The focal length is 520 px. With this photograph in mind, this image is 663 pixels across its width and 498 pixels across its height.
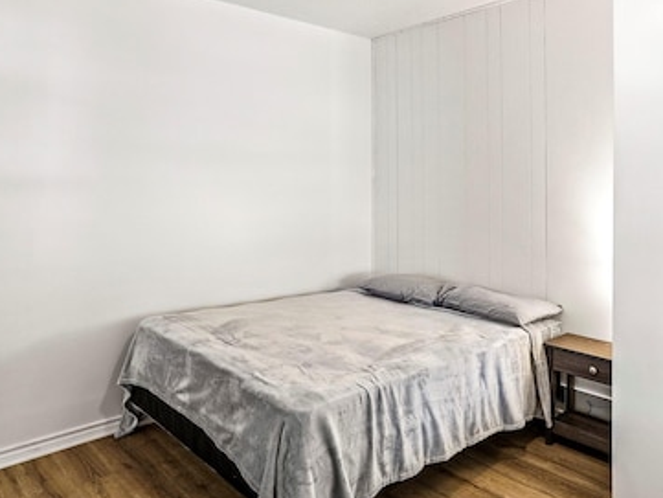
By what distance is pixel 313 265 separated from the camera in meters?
4.01

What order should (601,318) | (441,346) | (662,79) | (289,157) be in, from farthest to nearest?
(289,157) > (601,318) > (441,346) > (662,79)

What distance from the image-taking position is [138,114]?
3.03m

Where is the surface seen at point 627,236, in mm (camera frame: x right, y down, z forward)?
(1188, -61, 2118)

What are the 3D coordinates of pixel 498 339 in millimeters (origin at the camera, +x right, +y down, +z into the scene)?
(860, 449, 2769)

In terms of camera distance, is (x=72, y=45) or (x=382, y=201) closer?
(x=72, y=45)

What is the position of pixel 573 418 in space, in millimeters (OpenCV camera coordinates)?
(1313, 898, 2963)

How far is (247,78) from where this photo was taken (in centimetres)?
349

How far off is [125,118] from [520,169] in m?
2.45

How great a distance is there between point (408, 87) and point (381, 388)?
2581 millimetres

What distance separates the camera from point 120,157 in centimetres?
298

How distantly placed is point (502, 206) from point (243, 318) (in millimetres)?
1805

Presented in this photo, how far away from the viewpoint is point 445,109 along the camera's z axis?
371cm

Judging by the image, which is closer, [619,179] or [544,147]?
[619,179]

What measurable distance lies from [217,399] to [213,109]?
1.90m

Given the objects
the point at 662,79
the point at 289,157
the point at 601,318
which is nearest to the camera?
the point at 662,79

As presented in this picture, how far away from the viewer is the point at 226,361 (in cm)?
235

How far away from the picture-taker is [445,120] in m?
3.72

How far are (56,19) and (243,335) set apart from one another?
196 cm

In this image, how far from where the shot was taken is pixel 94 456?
284cm

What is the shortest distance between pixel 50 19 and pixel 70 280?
1409mm

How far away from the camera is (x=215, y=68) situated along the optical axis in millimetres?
3323
